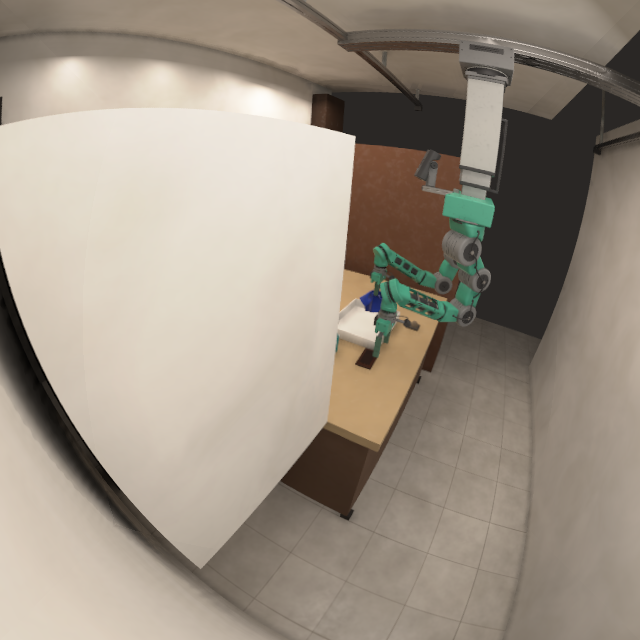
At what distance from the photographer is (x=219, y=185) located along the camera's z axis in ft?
1.224

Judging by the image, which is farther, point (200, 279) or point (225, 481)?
point (225, 481)

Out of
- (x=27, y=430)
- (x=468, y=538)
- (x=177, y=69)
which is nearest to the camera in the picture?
(x=27, y=430)

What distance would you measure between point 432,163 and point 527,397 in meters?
2.528

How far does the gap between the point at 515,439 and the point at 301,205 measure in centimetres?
253.0

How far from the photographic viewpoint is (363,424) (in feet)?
3.779

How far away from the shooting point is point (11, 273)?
0.562ft

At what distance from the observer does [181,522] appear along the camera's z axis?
0.493 m

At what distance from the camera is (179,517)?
1.590 feet

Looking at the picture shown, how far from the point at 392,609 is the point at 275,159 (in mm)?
1905

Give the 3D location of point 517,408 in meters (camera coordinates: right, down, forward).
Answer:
(1.852, 0.830, 2.333)

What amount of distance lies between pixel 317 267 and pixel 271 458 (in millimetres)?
545

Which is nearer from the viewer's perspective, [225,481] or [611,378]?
[225,481]

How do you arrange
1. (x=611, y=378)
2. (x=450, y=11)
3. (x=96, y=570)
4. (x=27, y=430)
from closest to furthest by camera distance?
(x=96, y=570), (x=27, y=430), (x=450, y=11), (x=611, y=378)

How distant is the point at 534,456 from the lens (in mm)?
1800

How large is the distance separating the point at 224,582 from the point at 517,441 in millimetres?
2352

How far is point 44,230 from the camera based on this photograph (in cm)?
19.2

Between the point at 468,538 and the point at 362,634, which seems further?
the point at 468,538

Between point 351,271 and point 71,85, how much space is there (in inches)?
95.91

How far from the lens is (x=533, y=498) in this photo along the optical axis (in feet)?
4.839

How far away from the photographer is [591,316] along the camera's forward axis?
1.569m

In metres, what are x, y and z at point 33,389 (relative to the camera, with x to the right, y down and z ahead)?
(-0.706, 0.171, 0.492)

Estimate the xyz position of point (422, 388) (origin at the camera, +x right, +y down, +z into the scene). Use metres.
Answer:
(0.928, 0.620, 2.584)
